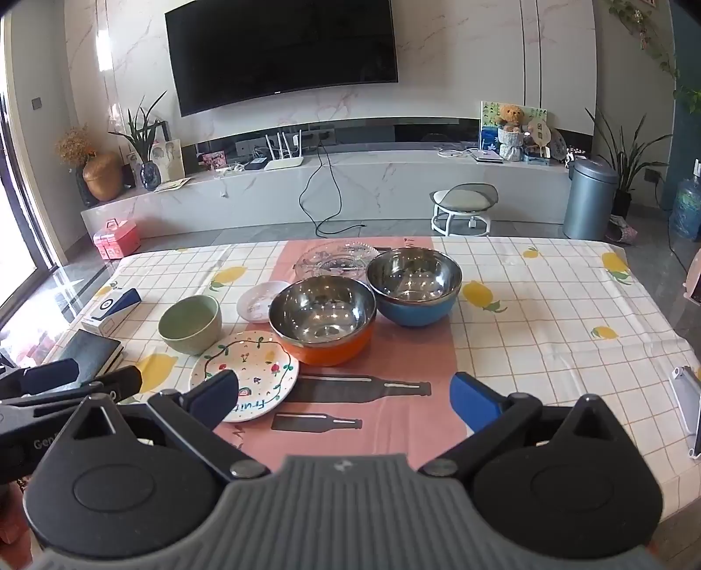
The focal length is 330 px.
farther item, pixel (530, 119) vs pixel (120, 145):
pixel (120, 145)
farther item, pixel (530, 342) vs pixel (322, 70):
pixel (322, 70)
farther item, pixel (232, 98) vs pixel (220, 443):
pixel (232, 98)
direct distance pixel (229, 107)–pixel (530, 119):
1.63 metres
pixel (229, 107) range from camera:
1.54 metres
pixel (232, 98) ↔ pixel (322, 70) distance:
0.50 metres
